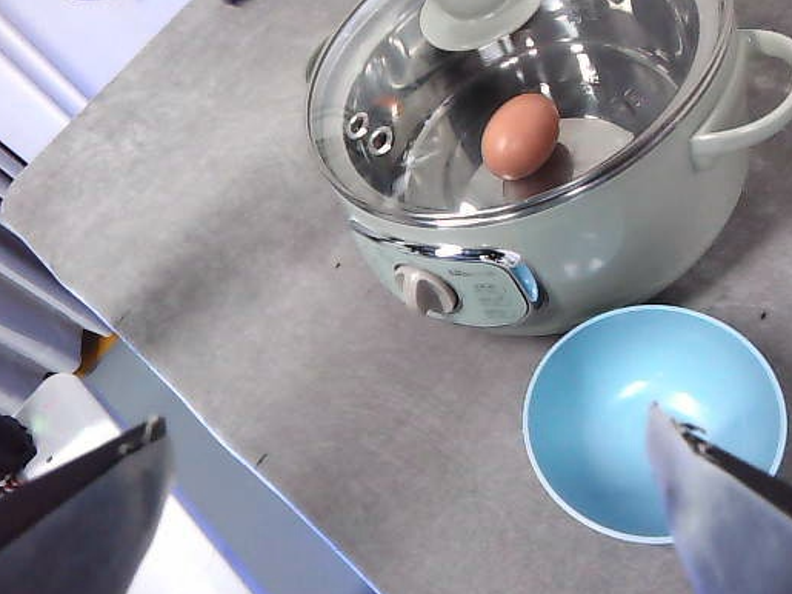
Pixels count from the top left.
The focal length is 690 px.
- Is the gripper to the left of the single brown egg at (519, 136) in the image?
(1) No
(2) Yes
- (2)
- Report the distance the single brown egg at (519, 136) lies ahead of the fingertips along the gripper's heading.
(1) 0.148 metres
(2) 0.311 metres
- (2)
